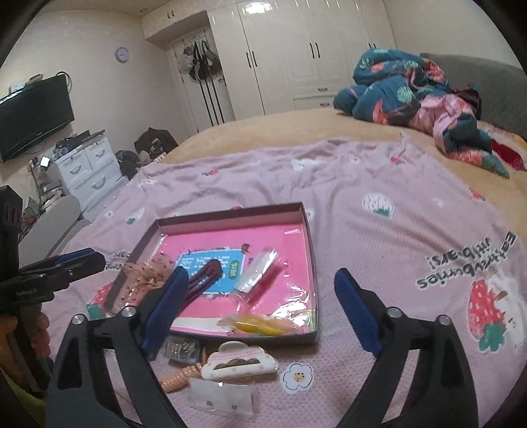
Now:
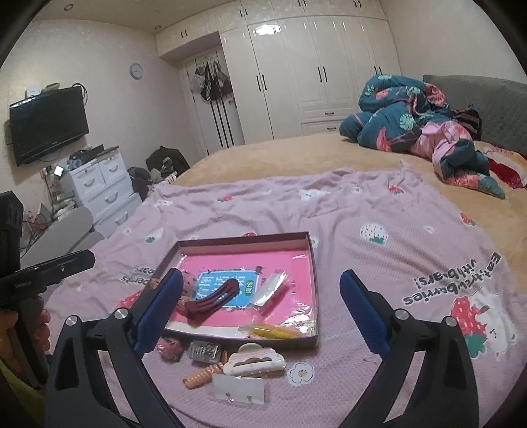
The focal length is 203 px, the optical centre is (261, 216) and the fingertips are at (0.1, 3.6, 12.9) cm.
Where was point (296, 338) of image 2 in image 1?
[289, 335]
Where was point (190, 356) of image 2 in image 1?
[165, 354]
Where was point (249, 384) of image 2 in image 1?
[232, 392]
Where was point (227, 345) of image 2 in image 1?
[206, 341]
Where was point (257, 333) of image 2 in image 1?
[241, 328]
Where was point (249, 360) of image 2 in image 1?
[232, 361]
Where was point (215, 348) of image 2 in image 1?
[193, 346]
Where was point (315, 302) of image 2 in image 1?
[312, 286]
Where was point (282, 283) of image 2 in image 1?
[272, 264]
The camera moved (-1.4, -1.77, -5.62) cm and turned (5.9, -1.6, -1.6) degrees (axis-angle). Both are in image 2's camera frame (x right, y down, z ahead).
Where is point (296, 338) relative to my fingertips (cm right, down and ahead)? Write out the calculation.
In image 1: (289, 335)
Lens distortion: too large to triangulate
Depth by eye ≈ 20.7 cm
Right of the camera ≈ 4.2 cm
Down from the camera ≈ 14.5 cm
From the fingertips = (right, down, depth) - fingertips = (4.2, 14.5, 20.7) - (0.1, 3.6, 12.9) = (4.1, 10.9, 7.8) cm
Between the fingers? no
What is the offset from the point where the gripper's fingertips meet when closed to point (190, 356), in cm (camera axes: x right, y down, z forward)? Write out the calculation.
In image 1: (165, 354)
Lens distortion: too large to triangulate
Depth by eye ≈ 21.8 cm
Right of the camera ≈ -9.9 cm
Down from the camera ≈ 19.3 cm
From the fingertips = (right, down, depth) - fingertips = (-9.9, 19.3, 21.8) - (0.1, 3.6, 12.9) = (-10.0, 15.7, 8.9) cm
Between the fingers? no
